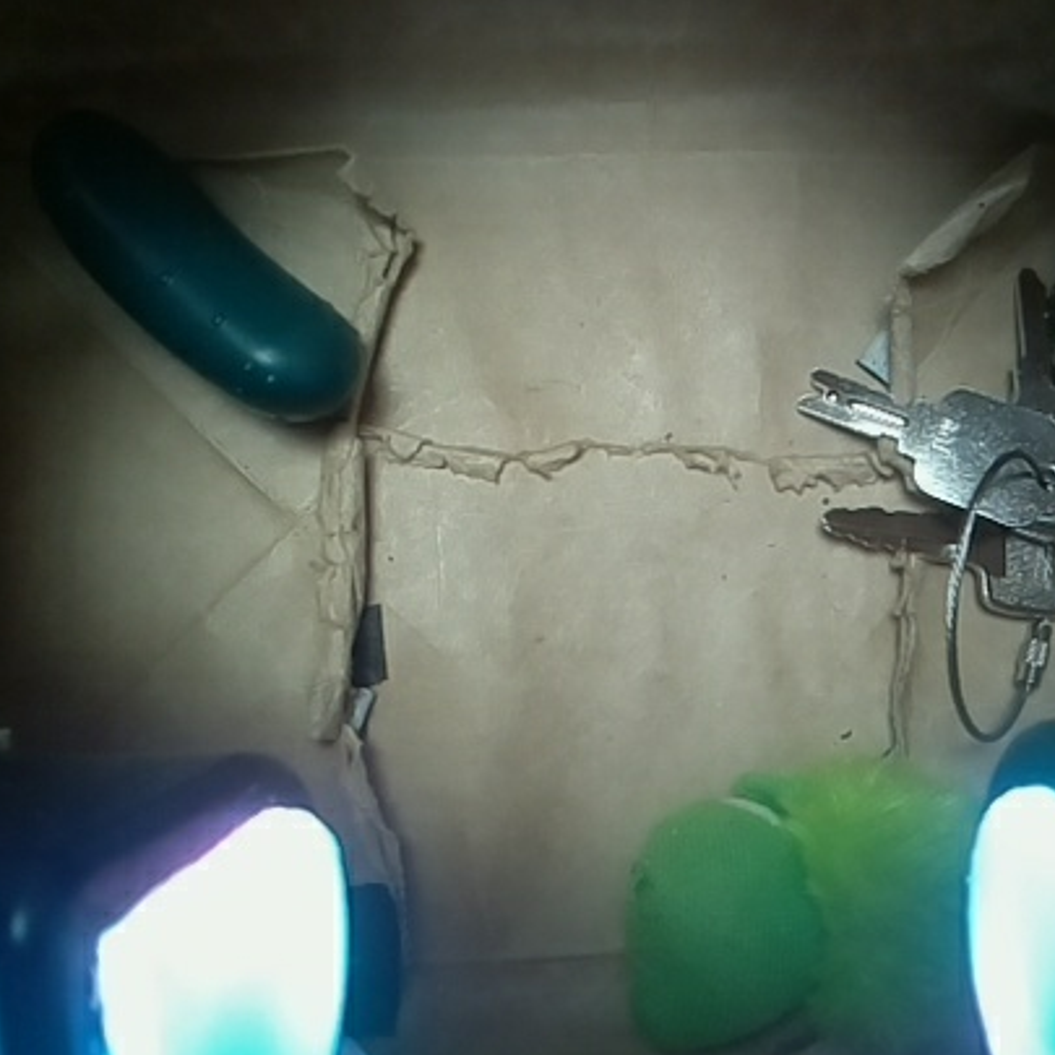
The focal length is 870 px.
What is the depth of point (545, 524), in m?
0.163
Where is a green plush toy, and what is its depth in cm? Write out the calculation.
Position in the image: (743, 915)
Endpoints: (795, 776), (801, 1010)
Apparent size = √((801 - 795)² + (1010 - 776)²) = 234 px
Physical size ≈ 3.5 cm
Distance from the camera = focal length · physical size / apparent size = 870 · 3.5 / 234 = 13.0 cm
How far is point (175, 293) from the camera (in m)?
0.141
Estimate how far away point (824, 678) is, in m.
0.162
